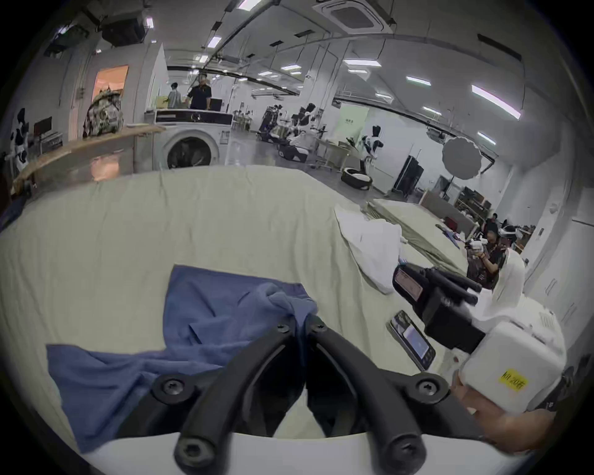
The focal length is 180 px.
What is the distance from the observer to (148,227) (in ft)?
1.098

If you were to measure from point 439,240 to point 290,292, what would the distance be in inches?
68.96

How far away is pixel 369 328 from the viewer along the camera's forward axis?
0.320 meters

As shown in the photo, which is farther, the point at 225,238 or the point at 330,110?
the point at 330,110

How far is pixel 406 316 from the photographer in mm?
360

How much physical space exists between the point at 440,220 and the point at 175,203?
131.02 inches

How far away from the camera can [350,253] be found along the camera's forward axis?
0.506m

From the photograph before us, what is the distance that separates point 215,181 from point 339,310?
628 mm

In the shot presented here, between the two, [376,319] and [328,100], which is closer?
[376,319]

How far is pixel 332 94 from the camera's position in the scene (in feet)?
17.135

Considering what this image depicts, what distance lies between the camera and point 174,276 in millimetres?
266

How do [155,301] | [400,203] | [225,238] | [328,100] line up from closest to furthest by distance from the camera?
[155,301] < [225,238] < [400,203] < [328,100]

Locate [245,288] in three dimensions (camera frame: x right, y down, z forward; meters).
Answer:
(-0.096, 0.094, 0.310)

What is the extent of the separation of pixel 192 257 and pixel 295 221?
33.0 cm

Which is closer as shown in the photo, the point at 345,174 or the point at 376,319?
the point at 376,319

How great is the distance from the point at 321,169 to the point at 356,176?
101.0 centimetres

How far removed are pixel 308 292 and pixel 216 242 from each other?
235 millimetres

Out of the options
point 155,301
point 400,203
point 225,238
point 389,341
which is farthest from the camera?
point 400,203

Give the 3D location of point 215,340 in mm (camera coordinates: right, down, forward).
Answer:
(-120, 151, 213)

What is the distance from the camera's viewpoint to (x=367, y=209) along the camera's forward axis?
1.662 metres

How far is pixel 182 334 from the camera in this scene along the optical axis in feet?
0.670

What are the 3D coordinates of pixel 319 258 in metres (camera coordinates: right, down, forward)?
(0.056, 0.052, 0.451)

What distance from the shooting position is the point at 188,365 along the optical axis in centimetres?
14.5
